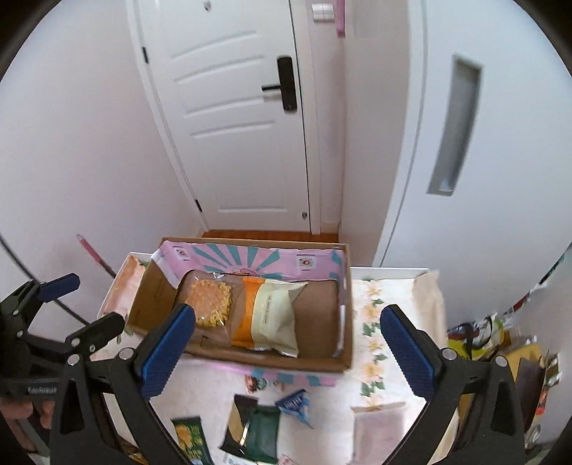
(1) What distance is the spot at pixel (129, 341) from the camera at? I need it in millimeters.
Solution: The camera is 324 millimeters from the spot at pixel (129, 341).
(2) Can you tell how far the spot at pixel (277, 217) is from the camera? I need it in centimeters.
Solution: That's 141 centimeters.
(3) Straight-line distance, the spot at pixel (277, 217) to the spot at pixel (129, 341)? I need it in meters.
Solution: ~1.18 meters
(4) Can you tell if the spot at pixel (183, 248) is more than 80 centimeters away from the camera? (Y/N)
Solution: N.
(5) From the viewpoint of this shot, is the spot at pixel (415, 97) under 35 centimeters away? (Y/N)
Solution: Y.
